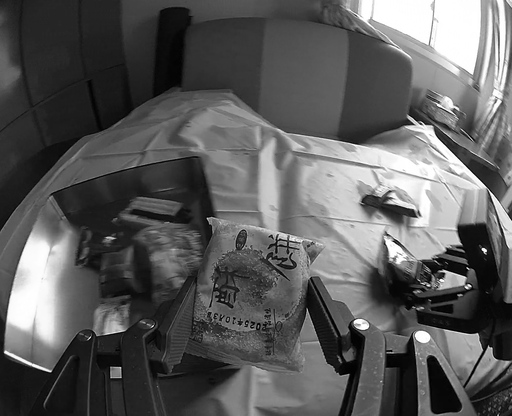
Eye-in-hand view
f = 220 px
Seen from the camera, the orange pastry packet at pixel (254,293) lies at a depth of 0.103 m.
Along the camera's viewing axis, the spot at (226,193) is 0.326 m out.
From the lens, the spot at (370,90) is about 0.827 m away.
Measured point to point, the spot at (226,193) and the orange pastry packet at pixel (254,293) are 0.235 m apart.
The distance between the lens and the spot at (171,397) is 0.132 m.
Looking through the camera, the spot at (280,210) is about 0.313 m away.
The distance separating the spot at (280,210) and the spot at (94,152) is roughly 0.475 m.
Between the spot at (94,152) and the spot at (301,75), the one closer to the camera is the spot at (94,152).
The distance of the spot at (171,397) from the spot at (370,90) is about 1.168 m.
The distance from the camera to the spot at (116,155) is 0.412 m.
